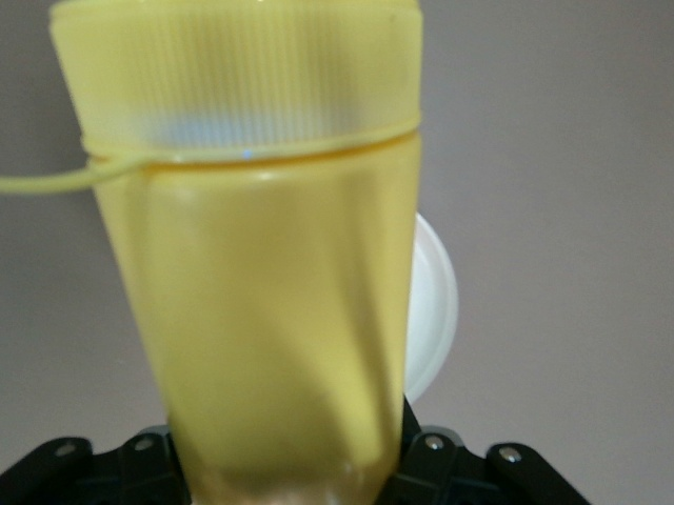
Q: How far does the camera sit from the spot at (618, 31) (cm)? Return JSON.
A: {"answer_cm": 28.1}
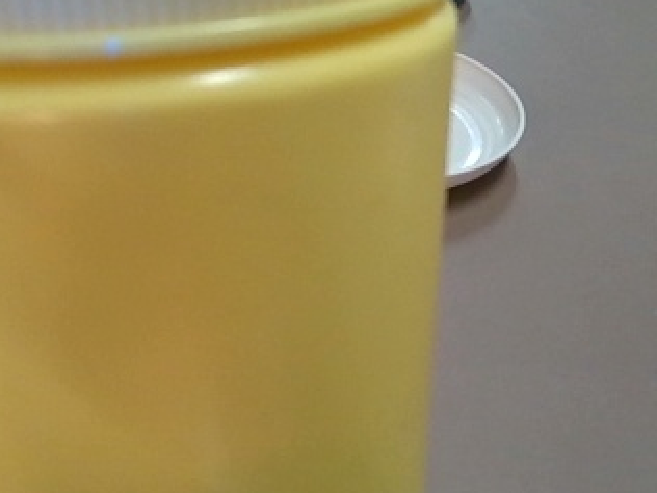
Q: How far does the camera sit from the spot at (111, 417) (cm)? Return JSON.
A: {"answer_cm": 6.3}
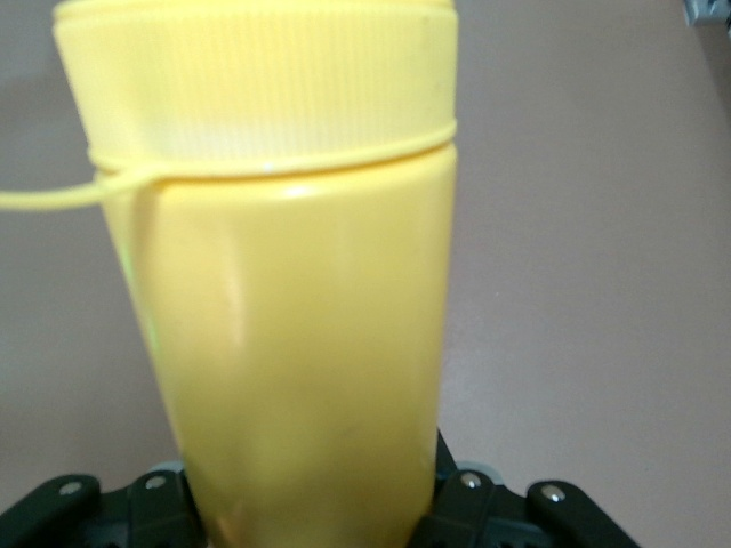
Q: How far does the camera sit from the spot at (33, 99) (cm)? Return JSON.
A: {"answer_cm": 56.1}
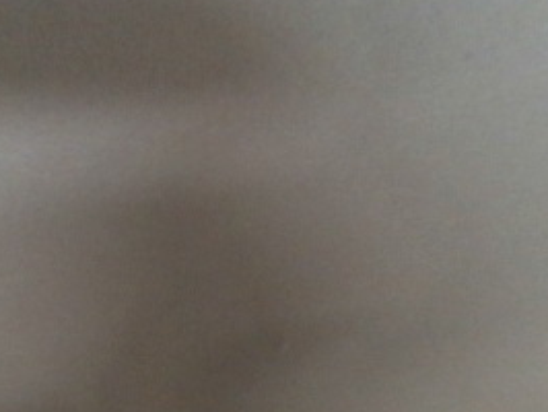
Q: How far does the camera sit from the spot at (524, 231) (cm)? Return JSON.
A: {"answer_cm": 15.7}
